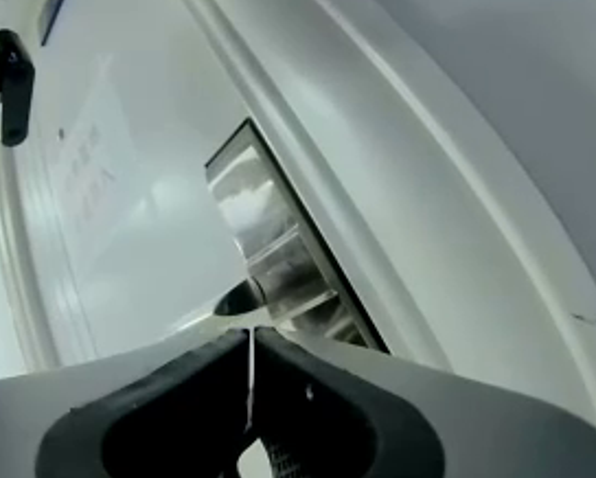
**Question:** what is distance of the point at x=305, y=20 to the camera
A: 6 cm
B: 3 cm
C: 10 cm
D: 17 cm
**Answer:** D

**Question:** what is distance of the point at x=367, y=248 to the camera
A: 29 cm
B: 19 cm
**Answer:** B

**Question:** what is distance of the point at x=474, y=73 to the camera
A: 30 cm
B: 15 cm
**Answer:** B

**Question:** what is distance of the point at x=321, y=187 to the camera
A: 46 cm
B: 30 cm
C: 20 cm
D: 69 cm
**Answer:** C

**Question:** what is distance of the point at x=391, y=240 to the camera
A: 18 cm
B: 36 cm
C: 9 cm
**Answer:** A

